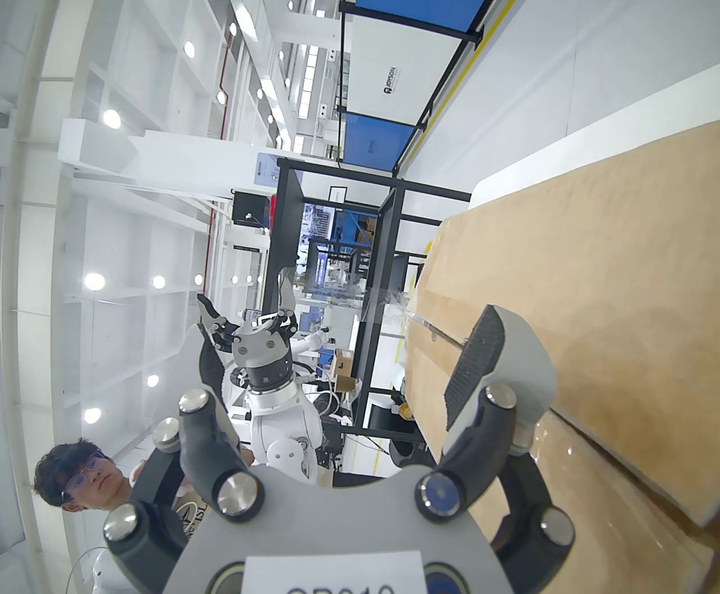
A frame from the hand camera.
depth from camera for point [142, 239]
Report lengths in centimeters.
=> Approximately 416.5cm.
What is the distance between point [498, 401] and point [142, 239], measured point to point (centimeters)?
=> Approximately 536.4cm.
Of point [498, 401] and point [292, 433], which has the smaller depth?
=> Point [498, 401].
